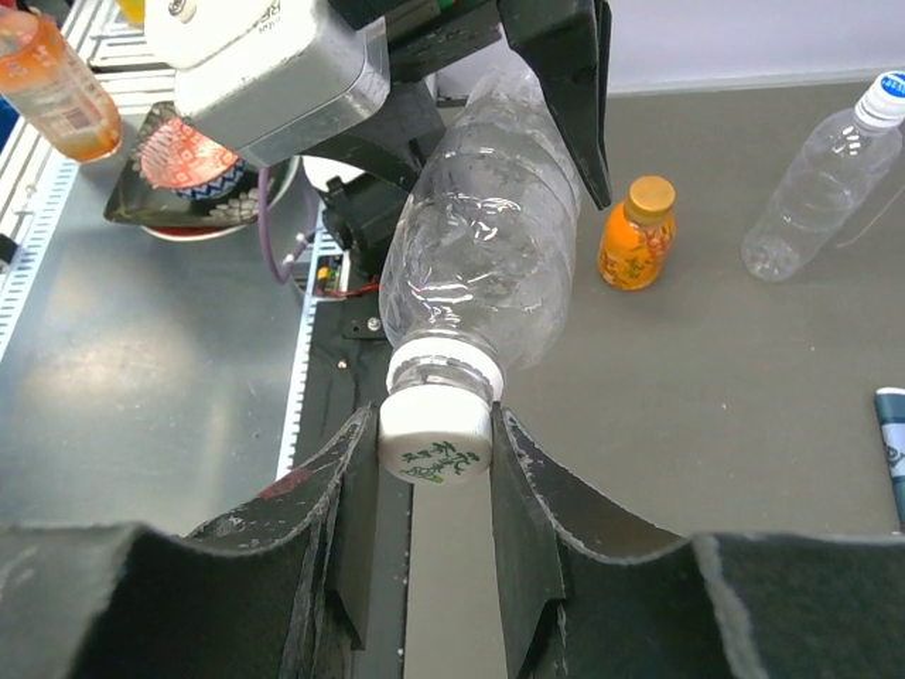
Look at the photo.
Would 'it's to the right of the squat orange bottle at x=639, y=234' be a correct hint for locating the white cap at x=881, y=106 in this photo? yes
To bring the squat orange bottle at x=639, y=234 horizontally closer to the white cap at x=881, y=106, is moving it leftward in the image the wrong way? yes
